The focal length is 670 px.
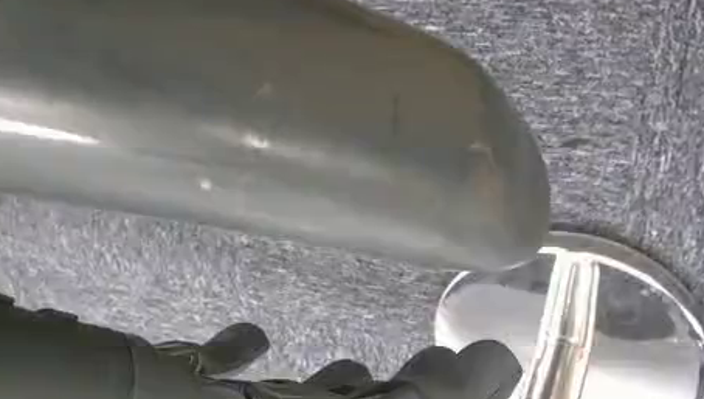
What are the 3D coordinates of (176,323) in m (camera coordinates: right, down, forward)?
(-0.266, 0.187, 1.005)

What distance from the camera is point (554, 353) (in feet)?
2.295

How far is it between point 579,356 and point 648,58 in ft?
1.020

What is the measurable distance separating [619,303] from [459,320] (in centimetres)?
17.6

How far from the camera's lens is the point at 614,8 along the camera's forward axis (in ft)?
1.838

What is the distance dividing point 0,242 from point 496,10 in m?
0.866

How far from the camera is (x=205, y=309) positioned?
0.963 metres

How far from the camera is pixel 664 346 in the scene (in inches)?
26.92

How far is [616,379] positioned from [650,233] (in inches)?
6.92

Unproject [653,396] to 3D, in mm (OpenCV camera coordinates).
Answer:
(321, 210, 717)

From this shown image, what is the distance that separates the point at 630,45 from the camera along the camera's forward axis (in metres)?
0.570

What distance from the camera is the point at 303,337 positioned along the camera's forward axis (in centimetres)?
92.1

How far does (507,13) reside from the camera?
594mm

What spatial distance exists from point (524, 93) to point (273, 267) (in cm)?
40.1

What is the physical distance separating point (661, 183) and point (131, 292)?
74.3 centimetres

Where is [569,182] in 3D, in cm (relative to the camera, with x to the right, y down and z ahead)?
(21.1, -1.7, 65.5)

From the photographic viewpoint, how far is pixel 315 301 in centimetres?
87.4

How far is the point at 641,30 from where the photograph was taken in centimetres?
56.1
